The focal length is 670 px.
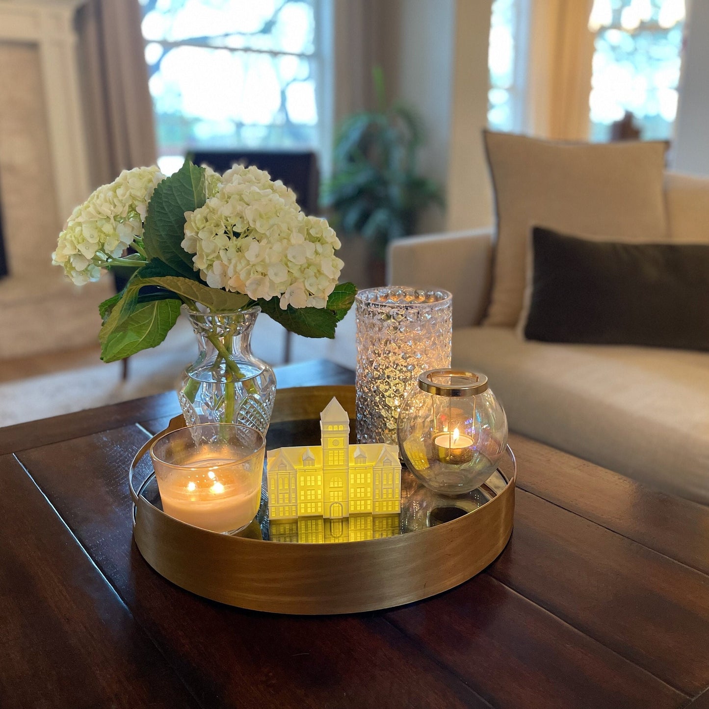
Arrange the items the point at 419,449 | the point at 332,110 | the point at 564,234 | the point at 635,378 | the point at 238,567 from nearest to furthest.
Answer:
the point at 238,567 < the point at 419,449 < the point at 635,378 < the point at 564,234 < the point at 332,110

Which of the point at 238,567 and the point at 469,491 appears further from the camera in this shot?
the point at 469,491

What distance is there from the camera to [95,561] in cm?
78

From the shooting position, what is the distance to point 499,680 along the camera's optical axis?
1.94ft

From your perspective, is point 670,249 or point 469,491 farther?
point 670,249

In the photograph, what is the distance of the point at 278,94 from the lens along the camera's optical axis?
4.15 metres

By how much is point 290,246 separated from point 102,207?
9.3 inches

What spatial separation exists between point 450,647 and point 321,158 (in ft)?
13.5

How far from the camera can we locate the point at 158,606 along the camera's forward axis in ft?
2.30

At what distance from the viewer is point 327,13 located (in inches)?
163

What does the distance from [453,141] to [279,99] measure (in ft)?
3.63

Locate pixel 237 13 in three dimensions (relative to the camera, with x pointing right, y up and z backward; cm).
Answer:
(-68, 197, -389)

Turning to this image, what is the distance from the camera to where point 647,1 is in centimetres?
496

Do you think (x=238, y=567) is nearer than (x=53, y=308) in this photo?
Yes

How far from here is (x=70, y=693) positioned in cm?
59

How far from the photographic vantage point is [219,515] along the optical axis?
75 cm

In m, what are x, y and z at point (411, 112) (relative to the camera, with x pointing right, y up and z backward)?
(0.36, 1.53, -4.26)

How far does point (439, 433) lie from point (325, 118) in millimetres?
3888

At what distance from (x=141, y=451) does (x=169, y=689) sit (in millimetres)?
403

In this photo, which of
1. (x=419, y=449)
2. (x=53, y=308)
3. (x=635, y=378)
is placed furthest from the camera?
(x=53, y=308)

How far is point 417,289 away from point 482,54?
3.54m

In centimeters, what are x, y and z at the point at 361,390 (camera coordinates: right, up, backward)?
(1, -6, -103)

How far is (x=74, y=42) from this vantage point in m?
3.26
